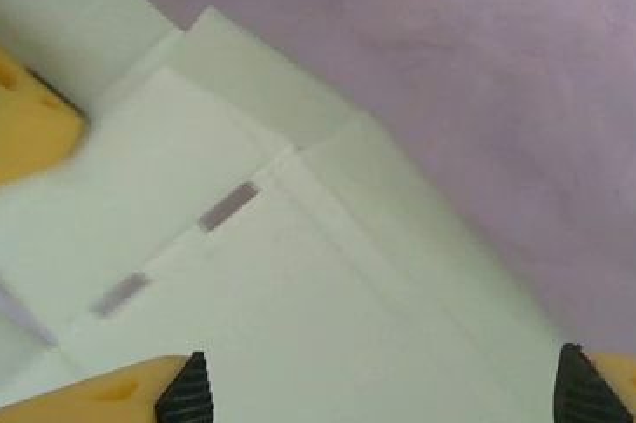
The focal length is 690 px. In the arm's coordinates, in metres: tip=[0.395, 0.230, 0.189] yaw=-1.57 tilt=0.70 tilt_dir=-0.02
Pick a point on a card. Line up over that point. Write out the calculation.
Card: pixel (312, 305)
Where the gripper would land: (377, 342)
Error right in the picture ≈ -0.018 m
Error up in the picture ≈ 0.011 m
Picture right, in the arm's axes = (cos(yaw), sin(yaw)) = (cos(-1.57), sin(-1.57)) = (0.001, -1.000)
Picture up, in the arm's axes = (-sin(yaw), cos(yaw)) = (1.000, 0.001)
Move = error right · picture right + error up · picture up = -0.018 · (0.001, -1.000) + 0.011 · (1.000, 0.001) = (0.011, 0.018) m
Target = tip + move = (0.395, 0.230) + (0.011, 0.018) = (0.406, 0.248) m
Length of the move = √(0.011² + 0.018²) = 0.021 m
Lined up to begin with (within 0.02 m)? 0.021 ≥ 0.02, so no
